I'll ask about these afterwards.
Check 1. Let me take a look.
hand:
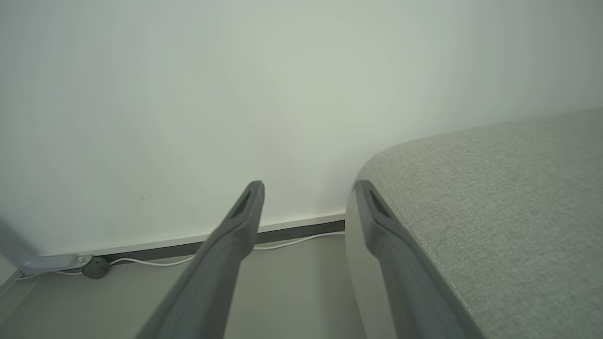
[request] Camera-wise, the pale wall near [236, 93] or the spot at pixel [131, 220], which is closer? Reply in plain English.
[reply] Looking at the pale wall near [236, 93] and the spot at pixel [131, 220], what sits nearer the lens is the pale wall near [236, 93].
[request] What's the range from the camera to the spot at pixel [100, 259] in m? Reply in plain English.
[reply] The depth of the spot at pixel [100, 259] is 0.576 metres.
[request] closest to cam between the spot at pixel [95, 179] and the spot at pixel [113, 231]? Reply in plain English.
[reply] Comparing how far the spot at pixel [95, 179] and the spot at pixel [113, 231] are from the camera, the nearer is the spot at pixel [95, 179].
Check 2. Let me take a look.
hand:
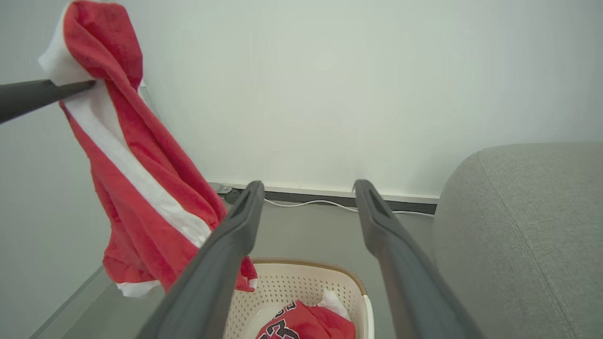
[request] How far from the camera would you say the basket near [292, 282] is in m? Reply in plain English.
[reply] The basket near [292, 282] lies at roughly 0.485 metres from the camera.
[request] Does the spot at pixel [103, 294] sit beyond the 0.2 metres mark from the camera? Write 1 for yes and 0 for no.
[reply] 1
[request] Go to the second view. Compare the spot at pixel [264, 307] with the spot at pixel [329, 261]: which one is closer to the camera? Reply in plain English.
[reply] Of the spot at pixel [264, 307] and the spot at pixel [329, 261], the one in front from the camera's view is the spot at pixel [264, 307].
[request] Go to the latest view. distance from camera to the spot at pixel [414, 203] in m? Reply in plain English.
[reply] The estimated depth of the spot at pixel [414, 203] from the camera is 0.681 metres.
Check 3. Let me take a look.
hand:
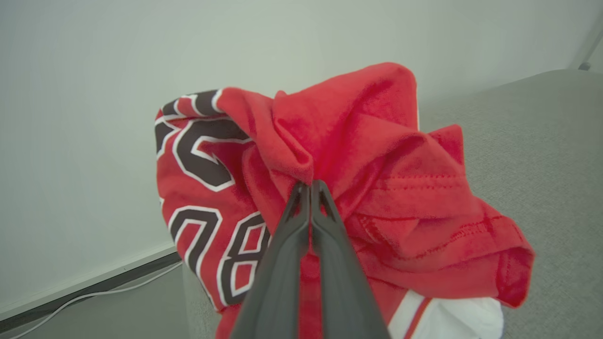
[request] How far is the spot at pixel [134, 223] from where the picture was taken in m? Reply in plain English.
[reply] The camera's distance to the spot at pixel [134, 223] comes out to 0.494 metres.
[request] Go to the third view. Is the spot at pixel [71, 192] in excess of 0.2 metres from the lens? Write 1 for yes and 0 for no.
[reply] 1
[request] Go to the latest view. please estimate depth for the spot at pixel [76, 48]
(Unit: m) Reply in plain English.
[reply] The picture puts the spot at pixel [76, 48] at a depth of 0.272 metres.
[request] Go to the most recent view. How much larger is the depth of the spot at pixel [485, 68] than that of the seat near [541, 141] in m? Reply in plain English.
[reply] With the seat near [541, 141] set to zero depth, the spot at pixel [485, 68] sits at 0.248 metres.
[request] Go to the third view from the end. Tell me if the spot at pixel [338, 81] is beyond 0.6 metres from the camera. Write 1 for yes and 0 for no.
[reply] 0
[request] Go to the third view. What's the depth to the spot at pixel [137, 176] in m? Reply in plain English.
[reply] The distance from the camera to the spot at pixel [137, 176] is 0.426 metres.
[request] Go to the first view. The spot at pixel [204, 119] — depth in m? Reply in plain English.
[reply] The spot at pixel [204, 119] appears at a camera distance of 0.435 metres.
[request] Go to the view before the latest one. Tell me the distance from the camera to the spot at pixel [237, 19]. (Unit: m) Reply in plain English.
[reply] Looking through the camera, the spot at pixel [237, 19] is about 0.528 metres away.
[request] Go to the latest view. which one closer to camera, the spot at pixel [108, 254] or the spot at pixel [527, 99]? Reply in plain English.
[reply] Comparing the spot at pixel [108, 254] with the spot at pixel [527, 99], the nearer to the camera is the spot at pixel [527, 99].
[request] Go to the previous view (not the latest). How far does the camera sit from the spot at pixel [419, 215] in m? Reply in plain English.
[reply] From the lens, the spot at pixel [419, 215] is about 0.676 metres away.
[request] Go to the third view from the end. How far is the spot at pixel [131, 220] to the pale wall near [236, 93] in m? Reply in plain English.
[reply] Measured point to point, the spot at pixel [131, 220] and the pale wall near [236, 93] are 0.409 metres apart.
